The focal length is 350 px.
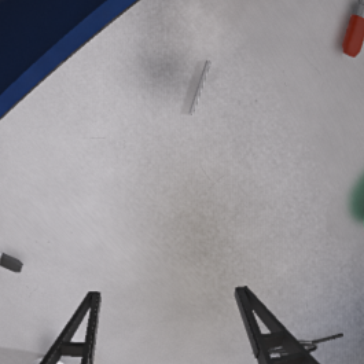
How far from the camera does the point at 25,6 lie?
1.114 feet

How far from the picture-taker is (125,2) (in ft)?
2.596

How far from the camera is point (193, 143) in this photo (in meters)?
0.272

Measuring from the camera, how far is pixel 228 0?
224 mm

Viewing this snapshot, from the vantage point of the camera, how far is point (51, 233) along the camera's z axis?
0.304 meters

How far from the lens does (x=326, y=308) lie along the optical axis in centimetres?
37.7

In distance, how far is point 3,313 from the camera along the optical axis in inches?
14.06

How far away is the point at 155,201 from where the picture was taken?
0.294 m

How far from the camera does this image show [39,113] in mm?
253
